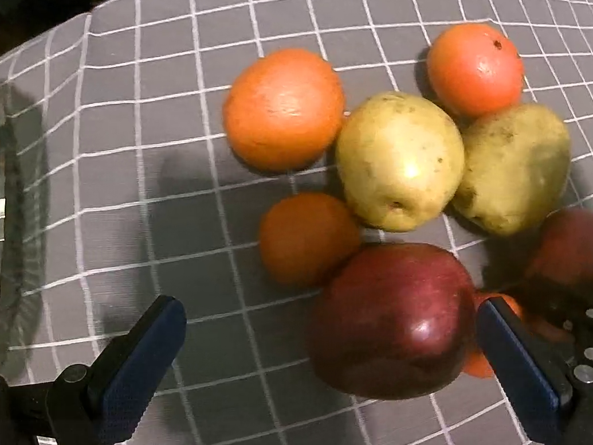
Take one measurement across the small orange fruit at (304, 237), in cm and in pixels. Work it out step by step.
Actual size ≈ 4.4 cm
Opposite edges: (268, 272), (341, 202)
Size in pixels = √((341 - 268)² + (272 - 202)²) = 101 px
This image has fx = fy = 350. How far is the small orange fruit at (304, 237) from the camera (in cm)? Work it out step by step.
Distance from the camera = focal length · actual size / size in pixels = 350 · 4.4 / 101 = 15.2 cm
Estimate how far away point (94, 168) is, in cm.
16.2
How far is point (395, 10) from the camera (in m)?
0.233
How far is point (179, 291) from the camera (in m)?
0.158
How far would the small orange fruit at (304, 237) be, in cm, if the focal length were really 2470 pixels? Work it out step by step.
Distance from the camera = focal length · actual size / size in pixels = 2470 · 4.4 / 101 = 107.6 cm
